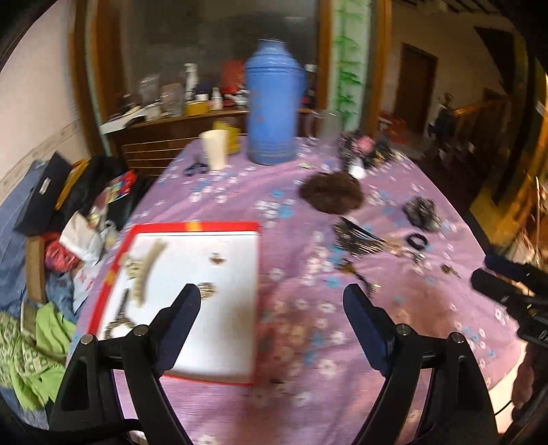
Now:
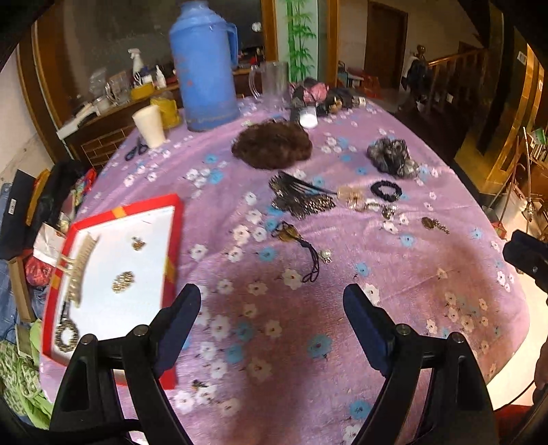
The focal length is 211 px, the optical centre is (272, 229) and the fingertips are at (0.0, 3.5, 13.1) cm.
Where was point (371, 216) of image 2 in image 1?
[406, 260]
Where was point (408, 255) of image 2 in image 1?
[430, 292]
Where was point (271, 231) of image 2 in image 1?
[334, 265]
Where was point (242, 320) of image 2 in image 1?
[315, 330]
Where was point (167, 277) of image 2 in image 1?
[257, 293]
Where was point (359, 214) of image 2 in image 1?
[398, 259]
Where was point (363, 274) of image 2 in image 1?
[400, 302]
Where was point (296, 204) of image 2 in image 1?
[354, 246]
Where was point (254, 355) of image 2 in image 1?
[324, 357]
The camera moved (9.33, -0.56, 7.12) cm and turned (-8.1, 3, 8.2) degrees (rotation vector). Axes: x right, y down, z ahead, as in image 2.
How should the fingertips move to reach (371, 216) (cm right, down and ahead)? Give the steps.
Same point in image 1: (406, 260)
Lens distortion: too large to triangulate
Depth by eye ≈ 28.6 cm
Right of the camera ≈ 14.5 cm
Down from the camera ≈ -2.0 cm
From the fingertips = (right, down, depth) − fingertips = (14.5, -2.0, 28.6) − (0.0, 3.5, 13.1) = (14.5, -5.5, 15.5) cm
Between the fingers? no
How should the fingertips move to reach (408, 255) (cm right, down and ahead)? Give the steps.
Same point in image 1: (430, 292)
Lens distortion: too large to triangulate
Depth by eye ≈ 24.2 cm
Right of the camera ≈ 18.4 cm
Down from the camera ≈ 3.5 cm
From the fingertips = (right, down, depth) − fingertips = (18.4, 3.5, 24.2) − (0.0, 3.5, 13.1) = (18.4, 0.0, 11.1) cm
Between the fingers? no
